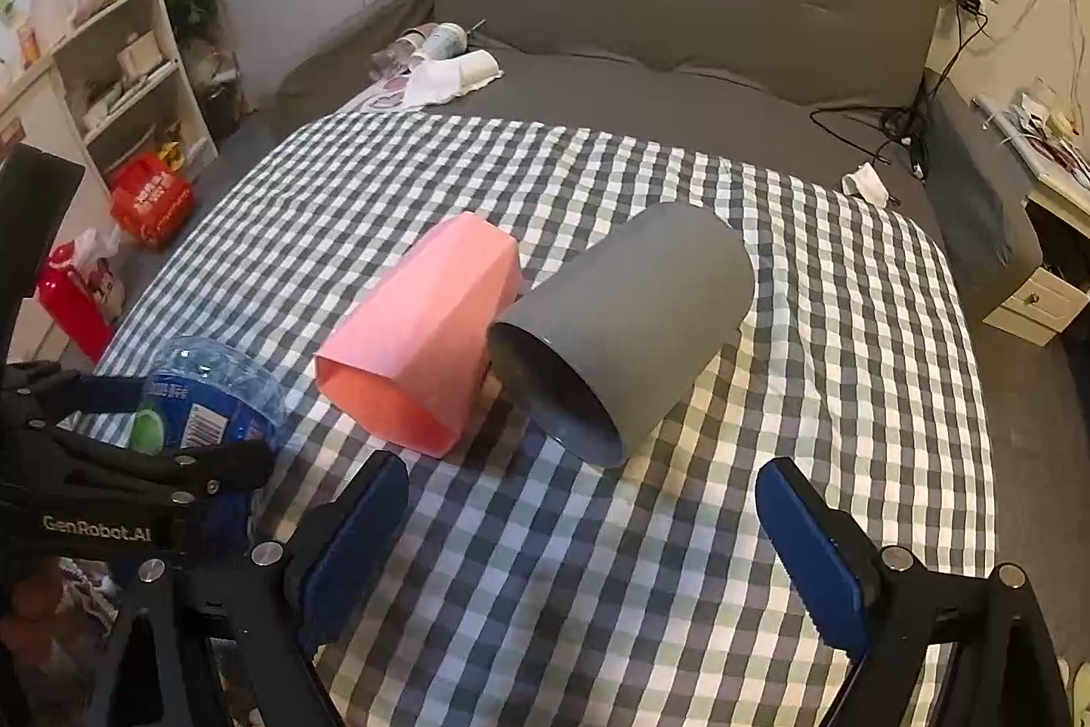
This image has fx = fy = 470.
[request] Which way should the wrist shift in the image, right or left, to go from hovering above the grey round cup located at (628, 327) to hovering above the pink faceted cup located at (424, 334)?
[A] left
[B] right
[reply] A
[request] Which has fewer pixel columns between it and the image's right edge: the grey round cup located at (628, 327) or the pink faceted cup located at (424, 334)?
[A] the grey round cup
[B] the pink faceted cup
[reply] A
